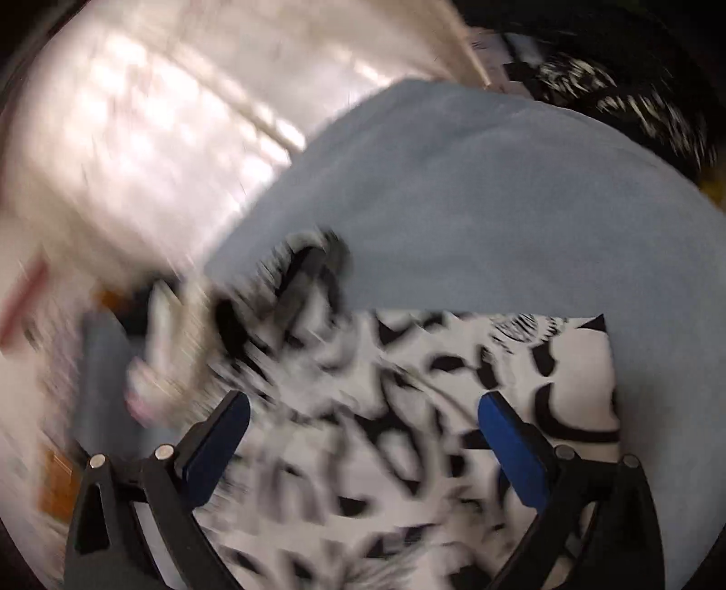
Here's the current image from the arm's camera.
<question>distance from camera to pixel 326,128 in millimeters? A rough figure will do.</question>
<answer>roughly 912 millimetres</answer>
<question>Estimate, in the real 3D scene, the distance from pixel 183,387 to pixel 371,158. I need it in millimeters. A rough figure will do.</question>
<answer>roughly 580 millimetres</answer>
<question>Is pixel 371,158 in front of pixel 344,440, as seen from the camera? Answer yes or no.</question>
<answer>no</answer>
<question>Is the distance from the camera to pixel 425,483 smaller than the distance from the camera to pixel 183,387? Answer yes or no.</question>
<answer>yes</answer>
<question>From the camera, how far is pixel 304,134 in millimeters? A rough figure will do.</question>
<answer>roughly 989 millimetres</answer>
